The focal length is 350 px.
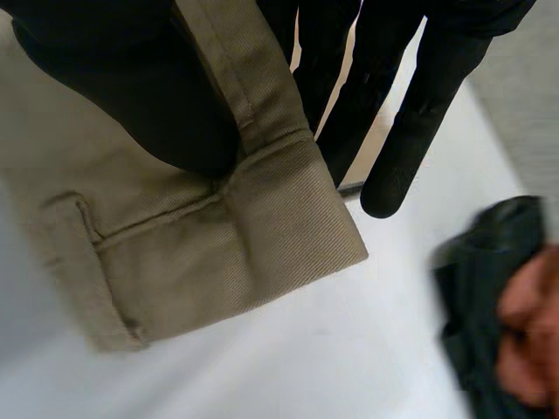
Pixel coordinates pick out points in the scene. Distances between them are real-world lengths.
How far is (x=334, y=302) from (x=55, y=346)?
161mm

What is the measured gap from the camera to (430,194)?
1.209ft

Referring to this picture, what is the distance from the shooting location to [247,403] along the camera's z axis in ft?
0.570

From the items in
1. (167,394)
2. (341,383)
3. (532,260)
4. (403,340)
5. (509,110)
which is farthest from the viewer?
(509,110)

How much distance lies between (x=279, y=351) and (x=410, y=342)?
13.0 centimetres

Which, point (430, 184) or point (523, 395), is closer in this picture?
point (523, 395)

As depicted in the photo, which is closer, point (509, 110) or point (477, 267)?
point (477, 267)

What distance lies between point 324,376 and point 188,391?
0.289 feet

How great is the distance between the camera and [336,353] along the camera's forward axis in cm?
22.0

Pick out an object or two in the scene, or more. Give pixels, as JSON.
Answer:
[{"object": "shorts", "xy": [263, 97]}]

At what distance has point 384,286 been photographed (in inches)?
10.71

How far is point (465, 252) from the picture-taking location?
0.298 metres

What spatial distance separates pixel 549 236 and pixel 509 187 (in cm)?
23.2

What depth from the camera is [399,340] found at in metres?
0.263

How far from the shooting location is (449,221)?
0.376 meters

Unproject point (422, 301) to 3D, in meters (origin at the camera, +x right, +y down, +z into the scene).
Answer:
(0.126, 0.082, 0.297)

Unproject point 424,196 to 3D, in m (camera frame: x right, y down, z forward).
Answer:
(0.154, -0.010, 0.358)

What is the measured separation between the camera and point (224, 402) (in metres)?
0.167
